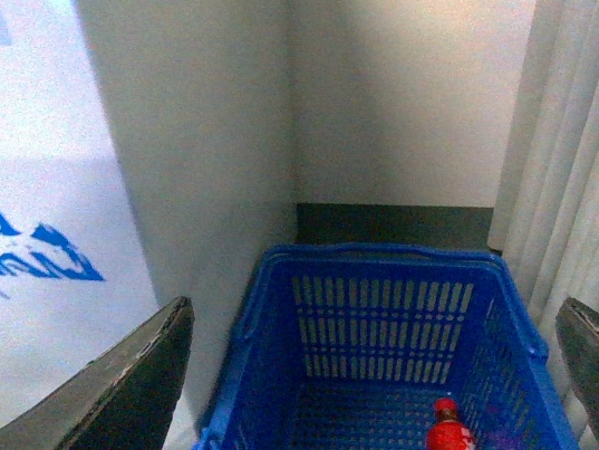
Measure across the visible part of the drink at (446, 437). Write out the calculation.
Actual size ~ 6.3 cm
Endpoints: (426, 437), (472, 437)
Apparent size = 472 - 426 = 46 px
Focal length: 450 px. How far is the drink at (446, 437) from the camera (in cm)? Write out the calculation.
Distance = focal length * actual size / apparent size = 450 * 6.3 / 46 = 61.6 cm
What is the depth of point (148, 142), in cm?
26.9
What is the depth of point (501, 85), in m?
0.706
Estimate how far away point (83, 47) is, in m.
0.206
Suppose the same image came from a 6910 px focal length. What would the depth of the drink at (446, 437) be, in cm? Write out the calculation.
Distance = focal length * actual size / apparent size = 6910 * 6.3 / 46 = 946.4 cm
